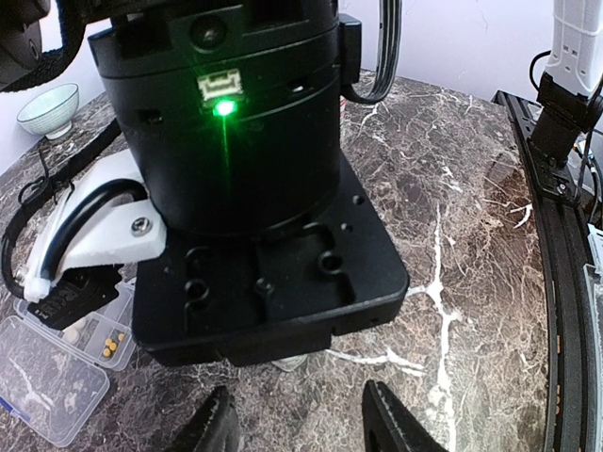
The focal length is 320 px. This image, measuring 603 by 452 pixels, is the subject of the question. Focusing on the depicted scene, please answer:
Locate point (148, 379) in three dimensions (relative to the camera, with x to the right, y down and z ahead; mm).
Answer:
(-100, 105, 191)

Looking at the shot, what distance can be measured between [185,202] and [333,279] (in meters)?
0.038

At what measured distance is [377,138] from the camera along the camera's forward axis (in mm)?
371

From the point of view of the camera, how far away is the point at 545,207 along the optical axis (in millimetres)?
296

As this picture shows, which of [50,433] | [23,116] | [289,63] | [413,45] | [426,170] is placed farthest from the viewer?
[413,45]

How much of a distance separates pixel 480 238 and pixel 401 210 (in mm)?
81

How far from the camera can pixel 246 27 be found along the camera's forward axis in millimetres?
44

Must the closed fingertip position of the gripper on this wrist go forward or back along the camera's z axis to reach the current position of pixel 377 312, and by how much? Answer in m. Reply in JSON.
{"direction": "back", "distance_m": 0.023}

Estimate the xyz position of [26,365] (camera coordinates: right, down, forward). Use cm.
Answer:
(-21.8, 11.3, 18.4)

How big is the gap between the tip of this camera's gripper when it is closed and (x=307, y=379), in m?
0.113

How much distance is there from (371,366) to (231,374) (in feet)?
0.307

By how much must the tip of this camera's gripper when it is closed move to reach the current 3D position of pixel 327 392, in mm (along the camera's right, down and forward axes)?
(19, 52, 97)

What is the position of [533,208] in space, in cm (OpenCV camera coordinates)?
(27.0, -2.1, 29.5)

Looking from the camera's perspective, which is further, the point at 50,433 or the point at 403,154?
the point at 403,154

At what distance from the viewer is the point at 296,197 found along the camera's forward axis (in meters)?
0.074

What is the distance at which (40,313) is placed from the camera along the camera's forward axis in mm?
99

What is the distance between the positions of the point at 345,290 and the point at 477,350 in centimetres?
19.6

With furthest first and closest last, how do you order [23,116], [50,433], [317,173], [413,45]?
[413,45], [23,116], [50,433], [317,173]

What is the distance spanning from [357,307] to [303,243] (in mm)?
22

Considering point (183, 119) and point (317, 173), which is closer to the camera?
point (183, 119)

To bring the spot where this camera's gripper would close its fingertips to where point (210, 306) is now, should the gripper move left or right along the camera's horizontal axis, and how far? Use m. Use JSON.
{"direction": "left", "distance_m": 0.021}

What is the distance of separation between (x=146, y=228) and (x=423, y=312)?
21.0cm

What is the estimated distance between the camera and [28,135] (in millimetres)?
392

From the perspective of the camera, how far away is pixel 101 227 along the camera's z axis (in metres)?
0.080

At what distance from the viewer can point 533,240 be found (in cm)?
26.6

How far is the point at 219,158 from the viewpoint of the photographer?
61 millimetres

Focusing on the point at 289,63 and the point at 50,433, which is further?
the point at 50,433
